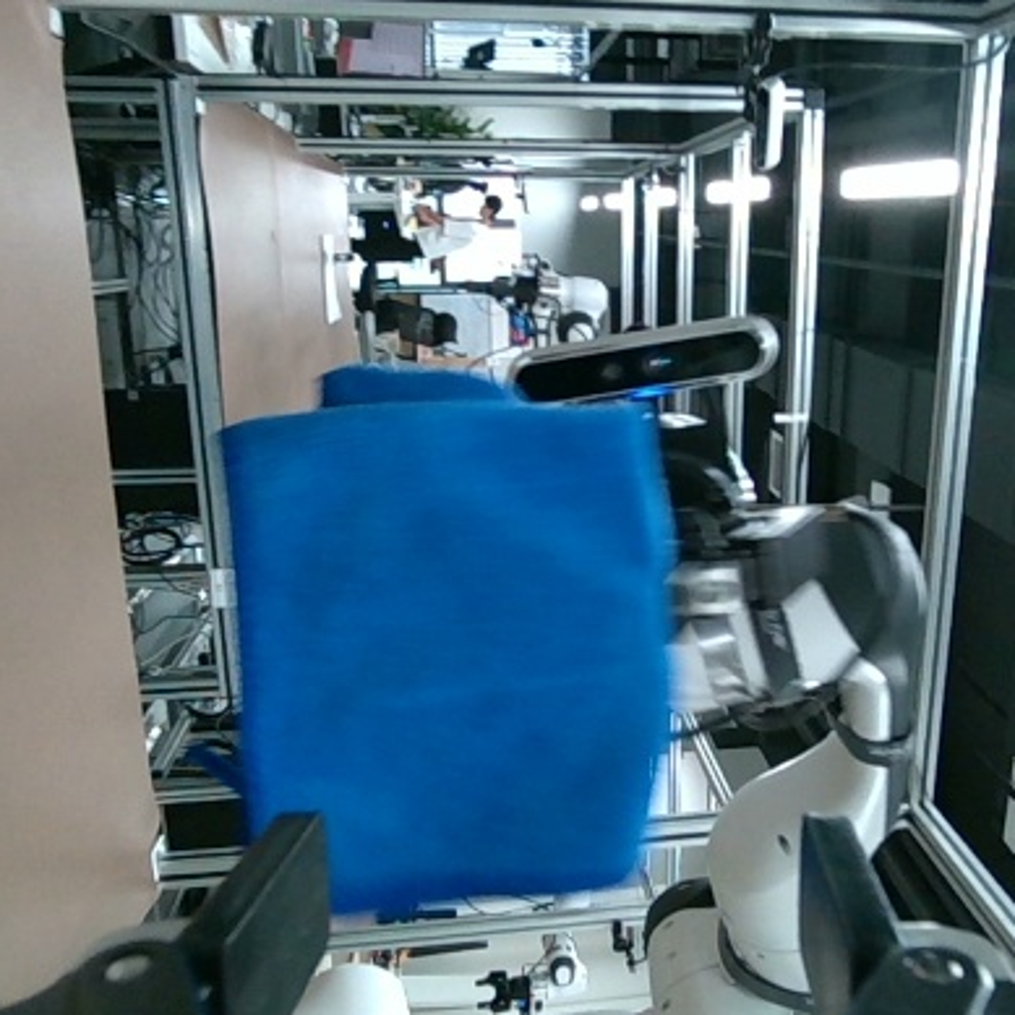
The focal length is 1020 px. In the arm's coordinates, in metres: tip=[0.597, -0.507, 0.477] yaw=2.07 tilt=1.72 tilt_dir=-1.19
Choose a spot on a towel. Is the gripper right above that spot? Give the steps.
Towel: pixel (439, 658)
Spot straight below the gripper: left of the image
Offset right in the image ~ -0.051 m (as if seen from straight overhead; perspective puts the point's pixel right of the landing spot)
Offset up in the image ~ -0.024 m
Image right, in the arm's axes = (cos(yaw), sin(yaw)) = (cos(2.07), sin(2.07)) = (-0.479, 0.878)
Image up, in the arm's axes = (-sin(yaw), cos(yaw)) = (-0.878, -0.479)
Move = offset right * image right + offset up * image up = -0.051 * (-0.479, 0.878) + (-0.024) * (-0.878, -0.479) = (0.046, -0.033) m
New position = tip + move = (0.597, -0.507) + (0.046, -0.033) = (0.643, -0.540) m
Distance to move = sqrt(0.046**2 + (-0.033)**2) = 0.057 m
Lined up (within 0.02 m)? 0.057 >= 0.02, so no
